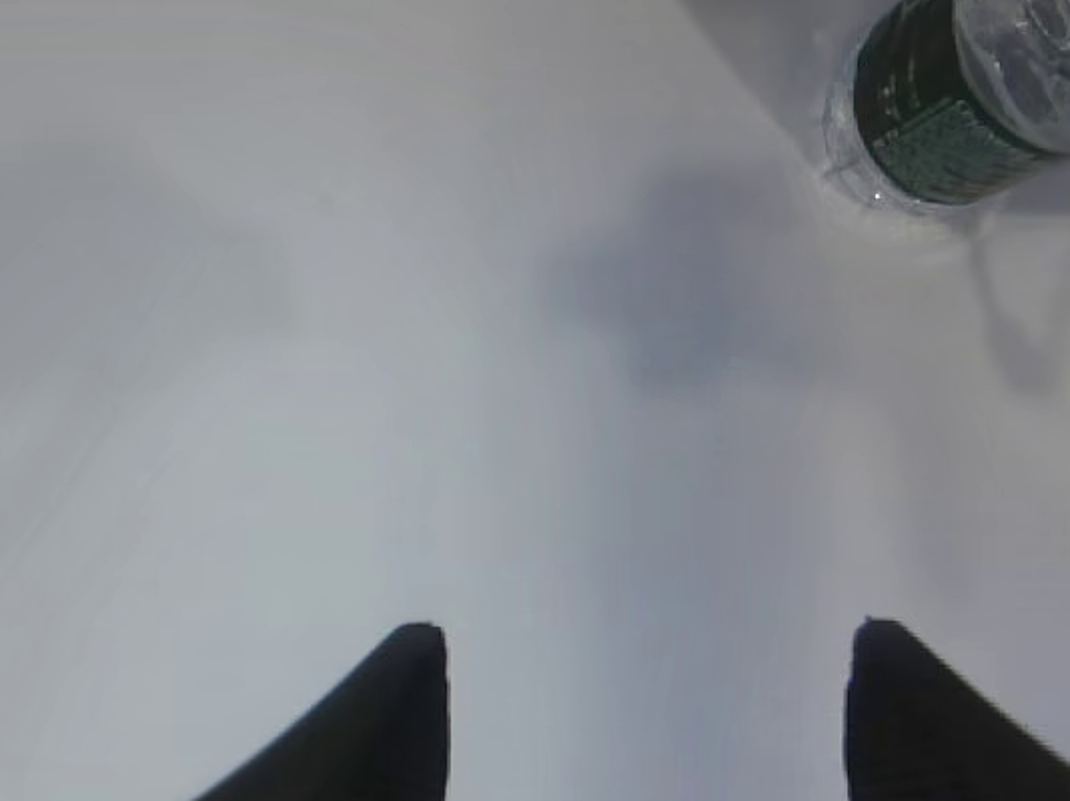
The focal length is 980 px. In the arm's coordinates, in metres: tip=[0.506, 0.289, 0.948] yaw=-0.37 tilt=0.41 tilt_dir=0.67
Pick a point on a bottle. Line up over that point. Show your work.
Bottle: pixel (992, 87)
Where the gripper would land: (511, 542)
Offset right in the picture ≈ 0.103 m
Offset up in the picture ≈ 0.117 m
Picture right, in the arm's axes = (cos(yaw), sin(yaw)) = (cos(-0.37), sin(-0.37)) = (0.932, -0.362)
Picture up, in the arm's axes = (-sin(yaw), cos(yaw)) = (0.362, 0.932)
Move = offset right × picture right + offset up × picture up = 0.103 × (0.932, -0.362) + 0.117 × (0.362, 0.932) = (0.138, 0.072) m
Target = tip + move = (0.506, 0.289) + (0.138, 0.072) = (0.644, 0.361) m
Length of the move = √(0.138² + 0.072²) = 0.156 m
Lined up before the move (within 0.02 m)? 0.156 ≥ 0.02, so no
